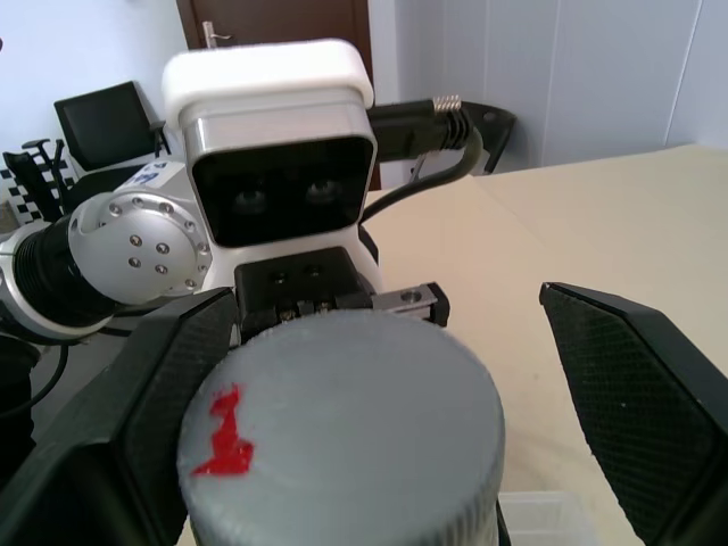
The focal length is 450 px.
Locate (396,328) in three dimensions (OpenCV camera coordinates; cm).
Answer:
(0.7, 1.0, 7.8)

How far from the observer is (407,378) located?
70 mm

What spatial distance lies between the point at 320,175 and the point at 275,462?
67mm

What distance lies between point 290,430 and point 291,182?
61 mm

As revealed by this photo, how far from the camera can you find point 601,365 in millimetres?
78

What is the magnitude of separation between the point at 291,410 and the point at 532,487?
8.88 inches

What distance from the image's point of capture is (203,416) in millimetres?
67

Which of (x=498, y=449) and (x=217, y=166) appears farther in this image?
(x=217, y=166)

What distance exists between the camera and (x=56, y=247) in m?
0.218

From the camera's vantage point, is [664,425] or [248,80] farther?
[248,80]

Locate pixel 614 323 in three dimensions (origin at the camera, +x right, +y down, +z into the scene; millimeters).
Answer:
(43, 9, 75)

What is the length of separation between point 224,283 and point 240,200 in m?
0.045

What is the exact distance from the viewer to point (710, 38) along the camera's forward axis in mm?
728

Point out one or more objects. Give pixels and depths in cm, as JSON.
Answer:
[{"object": "lid", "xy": [341, 420], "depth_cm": 6.5}]

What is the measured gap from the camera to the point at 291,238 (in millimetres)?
129

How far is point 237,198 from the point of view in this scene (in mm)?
106

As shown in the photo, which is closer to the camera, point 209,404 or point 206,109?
point 209,404

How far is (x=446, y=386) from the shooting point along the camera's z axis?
6.9cm
